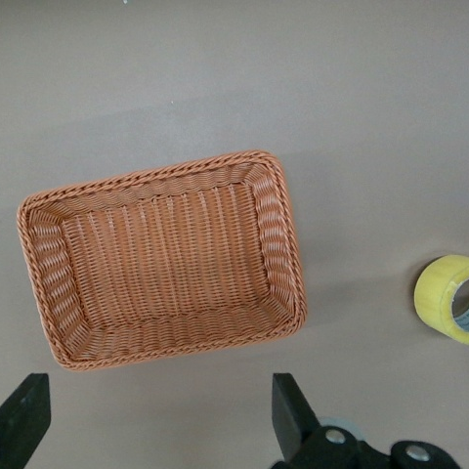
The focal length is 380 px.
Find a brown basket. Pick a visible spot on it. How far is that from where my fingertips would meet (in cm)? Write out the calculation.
Where the fingertips would meet: at (162, 381), depth: about 16.4 cm
Brown basket: at (168, 261), depth: about 54.0 cm
Ahead = object depth - fingertip depth = 54.0 - 16.4 = 37.6 cm
Right of the fingertips: about -1.4 cm
Down from the fingertips: about -3.0 cm
Total distance = sqrt(ahead^2 + right^2 + down^2) = sqrt(37.6^2 + (-1.4)^2 + (-3.0)^2) = 37.7 cm
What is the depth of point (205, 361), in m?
0.565
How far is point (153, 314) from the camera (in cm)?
55.4
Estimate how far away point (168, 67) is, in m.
0.506
